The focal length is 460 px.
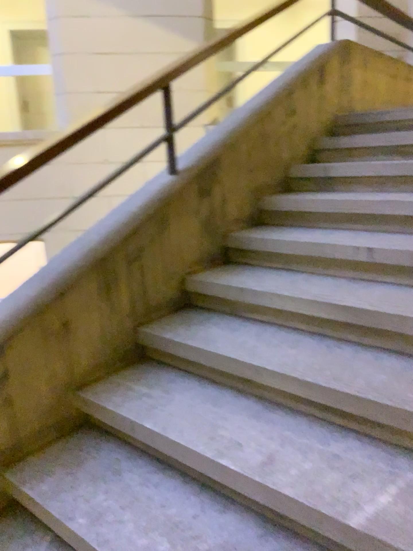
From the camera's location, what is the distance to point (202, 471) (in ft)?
4.59

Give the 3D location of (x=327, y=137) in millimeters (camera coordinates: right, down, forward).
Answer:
(811, -879, 3082)

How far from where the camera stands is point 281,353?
1.63 metres

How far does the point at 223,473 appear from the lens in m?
1.31

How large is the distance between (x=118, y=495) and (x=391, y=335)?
3.46 ft

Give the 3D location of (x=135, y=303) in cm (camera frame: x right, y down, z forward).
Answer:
(-31, 15, 201)

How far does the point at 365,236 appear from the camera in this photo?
6.64 ft

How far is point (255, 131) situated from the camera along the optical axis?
2578 millimetres

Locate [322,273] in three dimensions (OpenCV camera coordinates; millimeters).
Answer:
(506, 17, 1993)

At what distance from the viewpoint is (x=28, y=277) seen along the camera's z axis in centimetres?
179

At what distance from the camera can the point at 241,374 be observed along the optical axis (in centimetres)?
164

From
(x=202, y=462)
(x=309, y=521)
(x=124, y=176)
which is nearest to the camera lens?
(x=309, y=521)

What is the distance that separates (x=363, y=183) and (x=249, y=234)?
77 centimetres

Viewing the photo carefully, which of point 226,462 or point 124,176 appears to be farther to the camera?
point 124,176

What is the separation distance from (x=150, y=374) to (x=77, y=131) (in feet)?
3.26

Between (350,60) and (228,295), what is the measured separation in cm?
245

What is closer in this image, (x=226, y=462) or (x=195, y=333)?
(x=226, y=462)

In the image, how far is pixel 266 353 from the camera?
164cm

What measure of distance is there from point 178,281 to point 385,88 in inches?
113

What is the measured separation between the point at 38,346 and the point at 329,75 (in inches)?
106

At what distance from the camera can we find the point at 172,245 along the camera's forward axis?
2148 millimetres

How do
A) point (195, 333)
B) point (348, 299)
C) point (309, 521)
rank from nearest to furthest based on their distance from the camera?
point (309, 521), point (348, 299), point (195, 333)

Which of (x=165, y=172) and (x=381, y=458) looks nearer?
(x=381, y=458)
